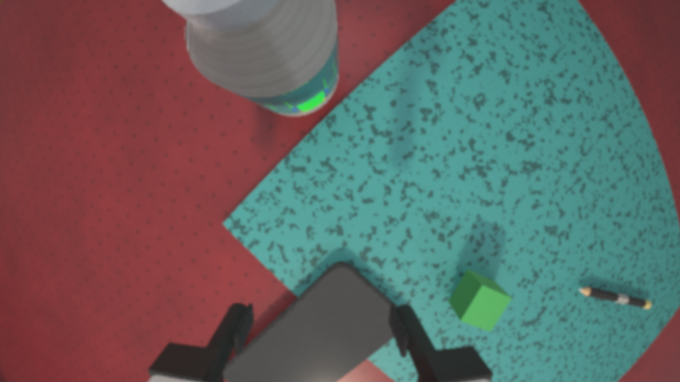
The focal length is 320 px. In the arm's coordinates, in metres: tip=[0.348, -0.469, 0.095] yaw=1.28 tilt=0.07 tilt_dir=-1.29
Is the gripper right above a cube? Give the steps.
Cube: pixel (479, 300)
Spot straight below the gripper: (326, 276)
Gap right in the picture ≈ 0.096 m
Gap up in the picture ≈ -0.008 m
Picture right, in the arm's axes = (cos(yaw), sin(yaw)) = (cos(1.28), sin(1.28)) = (0.287, 0.958)
Picture up, in the arm's axes = (-sin(yaw), cos(yaw)) = (-0.958, 0.287)
Move = gap right × picture right + gap up × picture up = 0.096 × (0.287, 0.958) + (-0.008) × (-0.958, 0.287) = (0.035, 0.090) m
Goal = tip + move = (0.348, -0.469) + (0.035, 0.090) = (0.383, -0.379) m
Distance to move = √(0.035² + 0.090²) = 0.097 m
Lined up (within 0.02 m)? 0.097 ≥ 0.02, so no
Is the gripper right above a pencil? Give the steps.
Pencil: pixel (615, 296)
Spot straight below the gripper: (326, 276)
Gap right in the picture ≈ 0.258 m
Gap up in the picture ≈ -0.027 m
Picture right, in the arm's axes = (cos(yaw), sin(yaw)) = (cos(1.28), sin(1.28)) = (0.287, 0.958)
Picture up, in the arm's axes = (-sin(yaw), cos(yaw)) = (-0.958, 0.287)
Move = gap right × picture right + gap up × picture up = 0.258 × (0.287, 0.958) + (-0.027) × (-0.958, 0.287) = (0.100, 0.239) m
Goal = tip + move = (0.348, -0.469) + (0.100, 0.239) = (0.448, -0.230) m
Distance to move = √(0.100² + 0.239²) = 0.259 m
Lined up (within 0.02 m)? 0.259 ≥ 0.02, so no
